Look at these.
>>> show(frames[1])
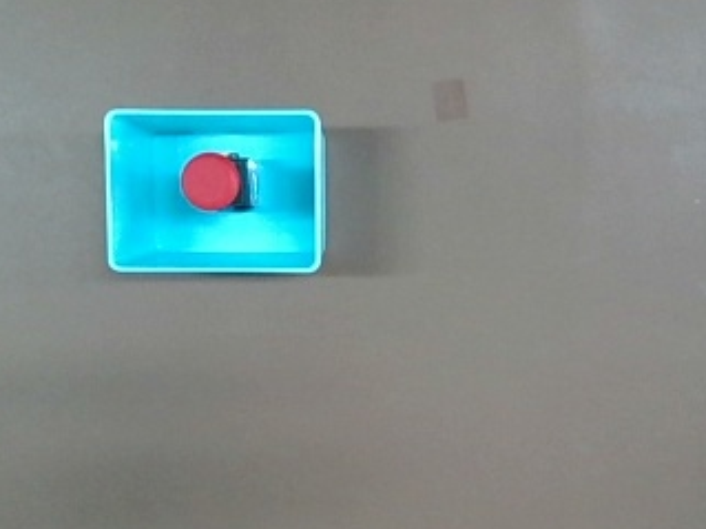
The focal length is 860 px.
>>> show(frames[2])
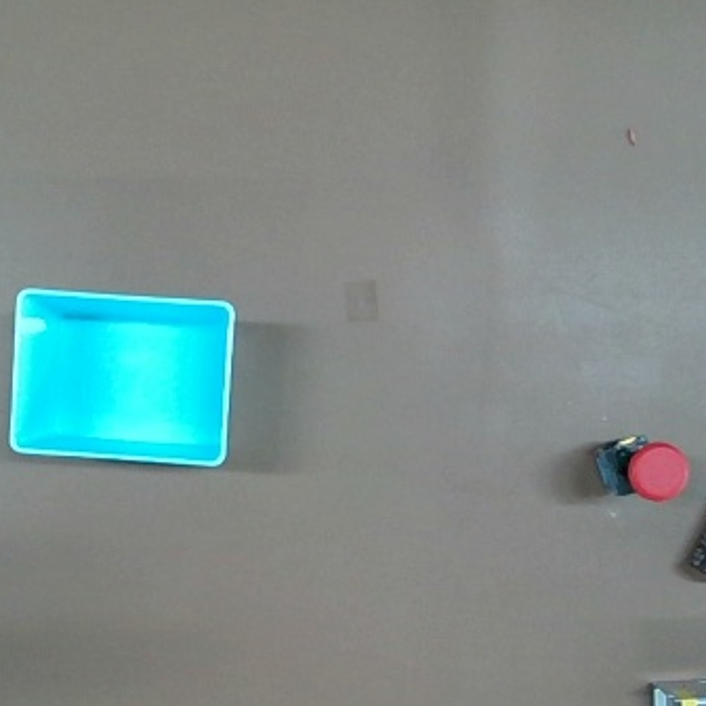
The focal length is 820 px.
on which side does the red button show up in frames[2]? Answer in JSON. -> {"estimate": "right"}
